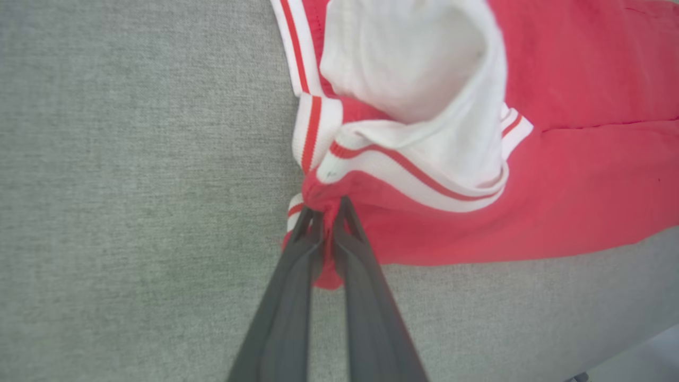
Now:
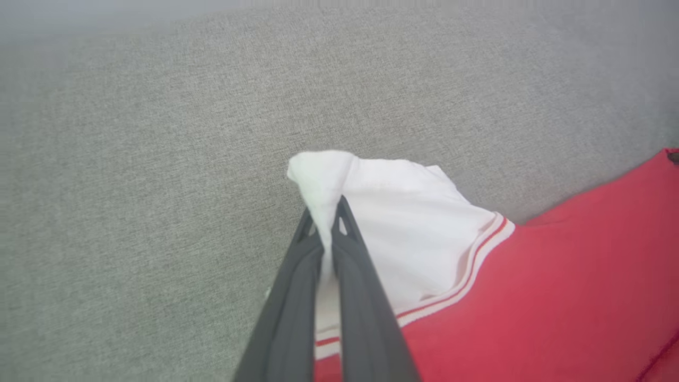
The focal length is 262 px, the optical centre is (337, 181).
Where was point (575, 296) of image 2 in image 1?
[584, 144]
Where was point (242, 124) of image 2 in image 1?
out of view
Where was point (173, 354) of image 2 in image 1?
[196, 15]
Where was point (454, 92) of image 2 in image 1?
out of view
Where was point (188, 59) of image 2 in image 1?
out of view
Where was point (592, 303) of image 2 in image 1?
[597, 157]
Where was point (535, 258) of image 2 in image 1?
[562, 92]
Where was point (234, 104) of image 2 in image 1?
out of view
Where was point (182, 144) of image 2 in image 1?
out of view
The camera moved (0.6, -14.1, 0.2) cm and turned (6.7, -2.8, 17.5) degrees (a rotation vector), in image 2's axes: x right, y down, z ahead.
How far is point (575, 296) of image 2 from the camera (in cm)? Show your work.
Same point in image 1: (584, 144)
Lens distortion: too large to triangulate
Estimated depth ≈ 17.5 cm
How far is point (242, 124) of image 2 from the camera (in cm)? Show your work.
Same point in image 1: out of view, so can't triangulate
Estimated depth ≈ 18.9 cm
